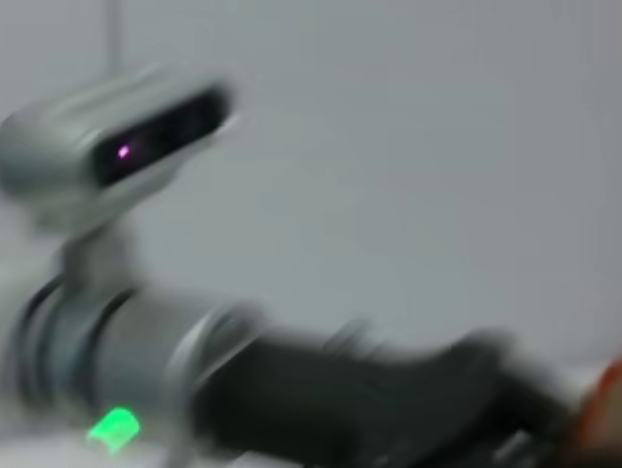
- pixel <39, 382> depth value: 51.7 centimetres
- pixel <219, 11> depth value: 82.4 centimetres
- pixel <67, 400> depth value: 51.1 centimetres
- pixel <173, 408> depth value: 47.8 centimetres
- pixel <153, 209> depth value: 83.0 centimetres
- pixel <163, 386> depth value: 47.9 centimetres
